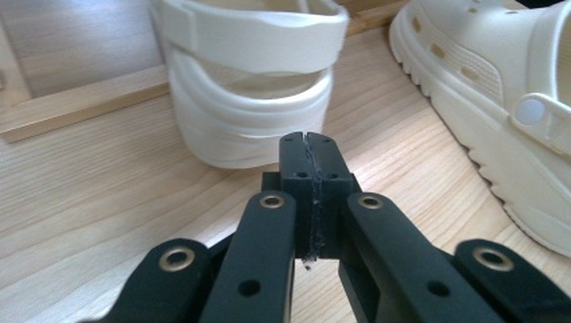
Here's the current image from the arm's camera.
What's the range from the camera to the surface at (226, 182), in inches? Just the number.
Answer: 7.0
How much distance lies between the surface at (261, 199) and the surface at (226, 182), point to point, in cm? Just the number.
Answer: 10.5
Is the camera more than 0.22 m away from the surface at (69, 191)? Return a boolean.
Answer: False
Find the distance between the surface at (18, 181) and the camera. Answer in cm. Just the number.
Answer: 15.6
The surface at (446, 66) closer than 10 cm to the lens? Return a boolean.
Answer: False
